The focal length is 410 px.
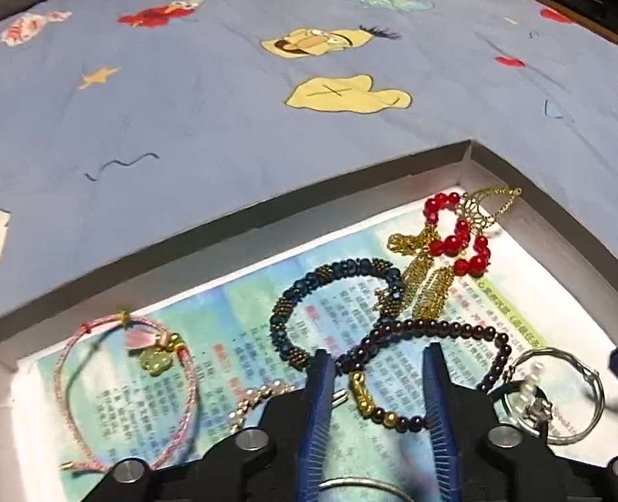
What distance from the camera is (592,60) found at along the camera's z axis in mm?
450

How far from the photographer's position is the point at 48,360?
167 mm

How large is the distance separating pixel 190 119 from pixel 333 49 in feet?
0.593

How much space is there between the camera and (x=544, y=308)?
179 millimetres

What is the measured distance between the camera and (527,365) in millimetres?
161

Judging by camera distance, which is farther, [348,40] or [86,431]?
[348,40]

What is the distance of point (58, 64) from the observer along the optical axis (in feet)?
1.337

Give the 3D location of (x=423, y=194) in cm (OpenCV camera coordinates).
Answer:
(6.5, -3.2, 22.7)

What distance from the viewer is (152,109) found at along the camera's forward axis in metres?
0.314

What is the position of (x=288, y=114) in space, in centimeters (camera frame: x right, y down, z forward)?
(-1.7, -10.2, 30.0)

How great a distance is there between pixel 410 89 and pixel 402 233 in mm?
180

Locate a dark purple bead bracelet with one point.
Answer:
(433, 333)

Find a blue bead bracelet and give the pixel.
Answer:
(339, 279)

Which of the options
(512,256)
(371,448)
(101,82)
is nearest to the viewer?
(371,448)

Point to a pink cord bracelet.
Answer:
(124, 393)

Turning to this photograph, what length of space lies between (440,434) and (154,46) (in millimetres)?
483

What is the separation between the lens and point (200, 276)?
19.1 cm

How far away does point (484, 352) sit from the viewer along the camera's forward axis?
6.62 inches

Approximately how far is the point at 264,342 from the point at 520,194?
152 millimetres

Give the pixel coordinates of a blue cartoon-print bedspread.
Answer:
(245,103)

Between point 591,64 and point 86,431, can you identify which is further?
point 591,64

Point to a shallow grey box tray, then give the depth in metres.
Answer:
[574, 224], 0.175 metres
